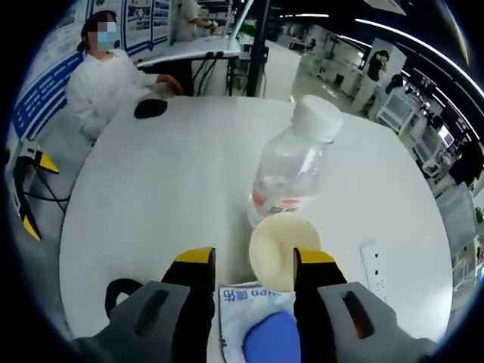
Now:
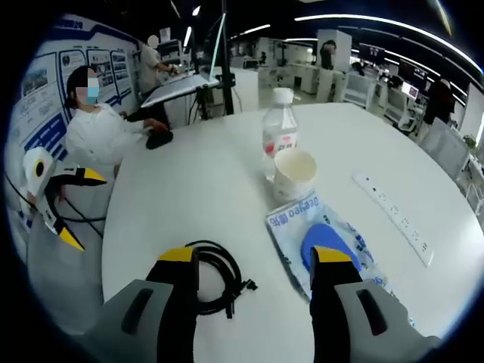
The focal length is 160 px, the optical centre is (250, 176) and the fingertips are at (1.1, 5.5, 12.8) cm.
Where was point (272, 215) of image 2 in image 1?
[229, 287]
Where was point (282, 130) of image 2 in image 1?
[288, 191]
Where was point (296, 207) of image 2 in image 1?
[263, 289]
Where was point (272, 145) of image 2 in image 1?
[263, 199]
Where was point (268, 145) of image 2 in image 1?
[258, 195]
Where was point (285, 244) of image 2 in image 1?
[230, 324]
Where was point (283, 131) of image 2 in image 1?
[288, 193]
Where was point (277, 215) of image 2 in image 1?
[234, 290]
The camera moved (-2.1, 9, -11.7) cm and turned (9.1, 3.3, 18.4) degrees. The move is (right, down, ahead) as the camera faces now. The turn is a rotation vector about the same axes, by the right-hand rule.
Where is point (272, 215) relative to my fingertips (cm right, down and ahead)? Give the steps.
In image 1: (229, 287)
Lens distortion: too large to triangulate
Estimated depth ≈ 24.4 cm
Right of the camera ≈ 3.4 cm
Down from the camera ≈ 6.1 cm
Offset = (right, down, depth) - fingertips = (3.4, 6.1, 24.4) - (1.1, 5.5, 12.8) = (2.3, 0.6, 11.6) cm
Between the fingers? no
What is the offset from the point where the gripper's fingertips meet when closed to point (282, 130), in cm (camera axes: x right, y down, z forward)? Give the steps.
In image 1: (288, 191)
Lens distortion: small
With the camera's turn undone = (288, 191) rotated by (-9.1, -3.3, -18.4) degrees = (286, 205)
Disparity in y = 205 - 130 = 75 px
Pixels from centre = 205 - 176 = 29 px
Depth = (focal length × move down - pixels from centre × move ahead) / disparity = (160 × 9 - 29 × (-11.7)) / 75 = (1440 - (-339.3)) / 75 = 1779.3 / 75 = 23.7 cm
Right of the camera ≈ 4.9 cm
Down from the camera ≈ -7.1 cm
Offset = (right, down, depth) - fingertips = (4.9, -7.1, 23.7) - (1.1, 5.5, 12.8) = (3.8, -12.6, 10.9) cm
Between the fingers? no
